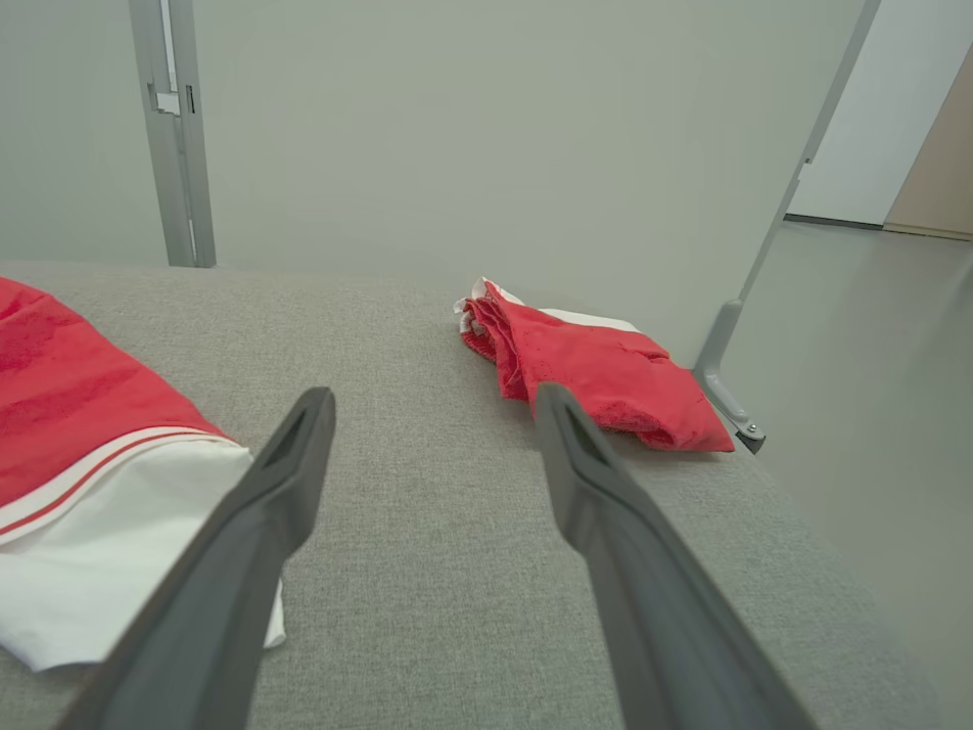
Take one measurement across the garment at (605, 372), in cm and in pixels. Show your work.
True size ≈ 18.9 cm
Opposite edges: (460, 323), (714, 410)
Apparent size = √((714 - 460)² + (410 - 323)²) = 268 px
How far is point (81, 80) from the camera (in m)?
0.656
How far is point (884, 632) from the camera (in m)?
0.244
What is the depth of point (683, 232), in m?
0.881
